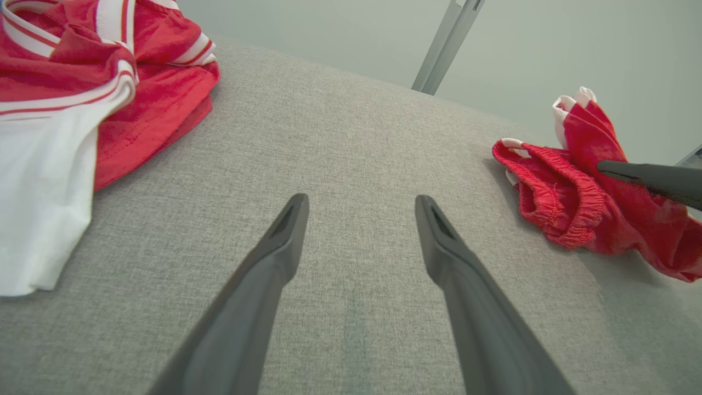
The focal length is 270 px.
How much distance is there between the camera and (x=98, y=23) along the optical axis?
180 mm

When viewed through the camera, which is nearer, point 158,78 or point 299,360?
point 299,360

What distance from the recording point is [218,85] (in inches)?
9.66

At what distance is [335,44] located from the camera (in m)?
0.631

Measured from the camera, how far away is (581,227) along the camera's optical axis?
0.678ft

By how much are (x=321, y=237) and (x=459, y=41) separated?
674 mm

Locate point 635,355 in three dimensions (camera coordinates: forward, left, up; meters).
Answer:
(0.178, -0.204, -0.121)

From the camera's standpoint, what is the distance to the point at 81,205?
0.420 ft

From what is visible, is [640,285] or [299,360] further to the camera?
[640,285]

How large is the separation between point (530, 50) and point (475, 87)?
0.148m

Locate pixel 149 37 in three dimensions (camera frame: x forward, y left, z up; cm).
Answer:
(19.9, 15.7, 11.6)

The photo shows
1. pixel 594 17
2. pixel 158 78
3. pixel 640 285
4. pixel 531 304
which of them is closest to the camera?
pixel 531 304

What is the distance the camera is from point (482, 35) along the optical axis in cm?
63.4

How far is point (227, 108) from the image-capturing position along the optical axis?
0.732ft

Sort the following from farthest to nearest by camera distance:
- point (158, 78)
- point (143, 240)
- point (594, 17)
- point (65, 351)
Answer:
point (594, 17) → point (158, 78) → point (143, 240) → point (65, 351)

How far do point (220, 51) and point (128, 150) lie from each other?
0.208 meters

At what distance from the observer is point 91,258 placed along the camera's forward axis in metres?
0.123

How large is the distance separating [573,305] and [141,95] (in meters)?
0.341

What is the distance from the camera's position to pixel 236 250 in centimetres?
14.6

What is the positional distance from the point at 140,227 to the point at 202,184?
41mm

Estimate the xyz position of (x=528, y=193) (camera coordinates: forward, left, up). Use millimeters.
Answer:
(231, -154, -5)

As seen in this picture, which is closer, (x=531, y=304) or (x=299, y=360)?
(x=299, y=360)
